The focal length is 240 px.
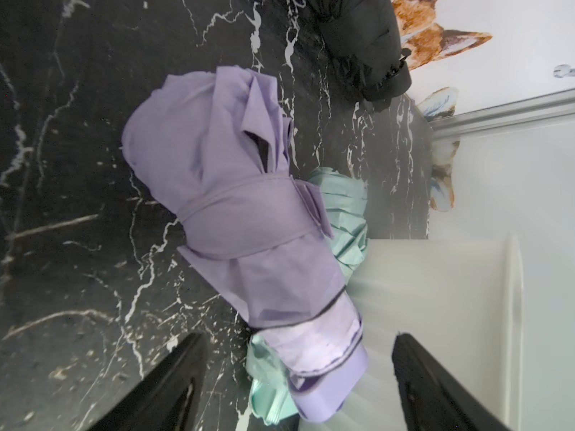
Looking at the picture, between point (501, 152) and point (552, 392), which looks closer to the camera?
point (552, 392)

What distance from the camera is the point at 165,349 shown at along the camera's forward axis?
138mm

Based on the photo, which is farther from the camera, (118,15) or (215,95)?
(118,15)

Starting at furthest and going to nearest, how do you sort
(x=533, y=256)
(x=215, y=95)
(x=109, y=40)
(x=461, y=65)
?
(x=533, y=256)
(x=461, y=65)
(x=109, y=40)
(x=215, y=95)

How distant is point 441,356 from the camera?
140mm

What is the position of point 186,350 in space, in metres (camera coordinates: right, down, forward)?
(-0.034, 0.043, 0.084)

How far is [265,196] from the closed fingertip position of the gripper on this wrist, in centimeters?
5.8

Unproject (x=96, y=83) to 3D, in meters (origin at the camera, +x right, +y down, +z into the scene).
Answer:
(-0.087, -0.057, 0.114)

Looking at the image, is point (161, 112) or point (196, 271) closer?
point (161, 112)

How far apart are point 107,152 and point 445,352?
207 millimetres

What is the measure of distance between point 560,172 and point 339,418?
0.479m

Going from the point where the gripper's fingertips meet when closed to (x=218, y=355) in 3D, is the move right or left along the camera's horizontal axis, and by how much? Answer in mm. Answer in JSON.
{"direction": "left", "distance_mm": 49}

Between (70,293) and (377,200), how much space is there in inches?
10.82

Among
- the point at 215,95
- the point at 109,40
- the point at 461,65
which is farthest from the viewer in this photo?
the point at 461,65

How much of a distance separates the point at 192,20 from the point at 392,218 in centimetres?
28.9

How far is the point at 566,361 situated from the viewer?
332 millimetres

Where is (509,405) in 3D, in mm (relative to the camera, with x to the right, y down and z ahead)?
(110, 88, 114)

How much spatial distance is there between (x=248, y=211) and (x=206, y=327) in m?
0.092

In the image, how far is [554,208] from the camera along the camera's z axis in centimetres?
35.6

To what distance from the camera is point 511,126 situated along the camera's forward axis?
1.320 feet

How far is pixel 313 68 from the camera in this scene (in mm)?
208

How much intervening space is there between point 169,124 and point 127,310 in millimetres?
90

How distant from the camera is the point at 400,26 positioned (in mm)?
278

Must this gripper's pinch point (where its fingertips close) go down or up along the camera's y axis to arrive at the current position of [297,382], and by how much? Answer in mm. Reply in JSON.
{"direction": "down", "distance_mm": 39}

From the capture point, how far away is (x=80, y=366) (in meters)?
0.115

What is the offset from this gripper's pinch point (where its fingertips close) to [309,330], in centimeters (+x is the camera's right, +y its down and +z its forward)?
(0.5, 0.1, 1.6)

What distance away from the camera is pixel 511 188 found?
398 millimetres
